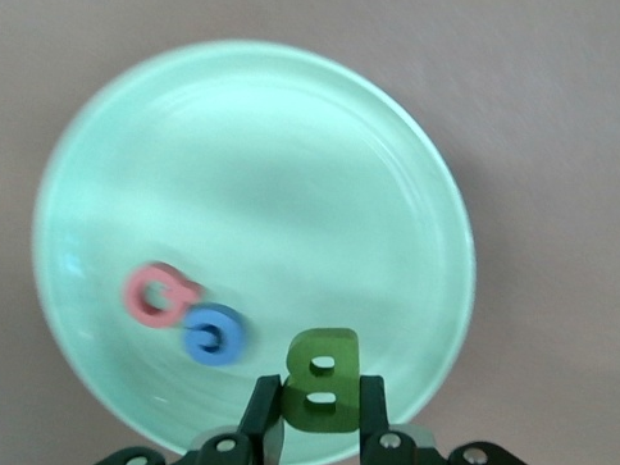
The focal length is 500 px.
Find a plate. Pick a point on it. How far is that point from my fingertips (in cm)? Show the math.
Where the fingertips would meet: at (319, 402), depth ≈ 16.4 cm
Plate: at (245, 165), depth ≈ 23.3 cm
Forward = object depth - fingertip depth = 23.3 - 16.4 = 6.9 cm
Right of the fingertips ≈ -4.0 cm
Down from the fingertips ≈ -8.6 cm
Straight-line distance = √(forward² + right² + down²) = √(6.9² + (-4.0)² + (-8.6)²) = 11.7 cm
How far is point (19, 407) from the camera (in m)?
0.272
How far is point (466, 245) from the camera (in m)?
0.209
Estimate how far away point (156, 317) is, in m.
0.244
